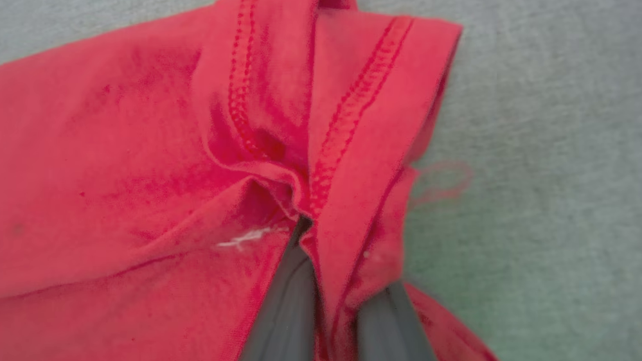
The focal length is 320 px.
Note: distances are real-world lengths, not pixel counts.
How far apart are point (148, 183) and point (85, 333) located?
0.186 ft

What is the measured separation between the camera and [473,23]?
9.8 cm

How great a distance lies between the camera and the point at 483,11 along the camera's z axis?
0.097 m

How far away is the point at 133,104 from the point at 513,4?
0.132 metres

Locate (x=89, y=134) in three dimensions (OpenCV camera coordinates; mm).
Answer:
(-83, -17, 113)

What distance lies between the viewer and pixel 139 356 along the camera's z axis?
10.4 centimetres

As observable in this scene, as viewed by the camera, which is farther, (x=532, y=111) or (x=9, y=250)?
(x=9, y=250)

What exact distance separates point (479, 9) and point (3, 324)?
0.672 feet

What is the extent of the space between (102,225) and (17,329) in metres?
0.054

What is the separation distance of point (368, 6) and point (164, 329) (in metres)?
0.128

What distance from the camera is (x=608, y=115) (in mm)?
87

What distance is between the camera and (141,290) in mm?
106

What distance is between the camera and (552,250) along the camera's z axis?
87mm

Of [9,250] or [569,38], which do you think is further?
[9,250]

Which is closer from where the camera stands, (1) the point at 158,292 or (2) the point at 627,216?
(2) the point at 627,216

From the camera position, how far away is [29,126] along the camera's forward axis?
0.120 m

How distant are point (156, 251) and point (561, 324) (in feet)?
0.407

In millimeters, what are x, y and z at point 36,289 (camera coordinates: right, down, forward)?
(-103, 40, 112)

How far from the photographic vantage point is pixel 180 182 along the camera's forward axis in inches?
4.13

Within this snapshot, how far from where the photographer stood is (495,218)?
0.299 ft

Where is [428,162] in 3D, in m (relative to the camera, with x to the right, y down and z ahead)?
(0.033, -0.006, 0.096)
